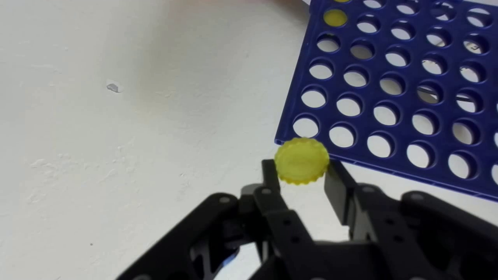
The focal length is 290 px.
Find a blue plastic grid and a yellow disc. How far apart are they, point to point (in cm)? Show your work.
Blue plastic grid: pixel (443, 18), depth ~ 29.7 cm
Yellow disc: pixel (301, 156), depth ~ 16.9 cm
Offset across the image ~ 21.8 cm
Depth offset = 29.7 - 16.9 = 12.8 cm
Straight-line distance = sqrt(offset across the image**2 + depth offset**2) = sqrt(21.8**2 + 12.8**2) = 25.3 cm
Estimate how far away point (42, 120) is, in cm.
30.4
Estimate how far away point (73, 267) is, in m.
0.305
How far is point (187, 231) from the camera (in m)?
0.098
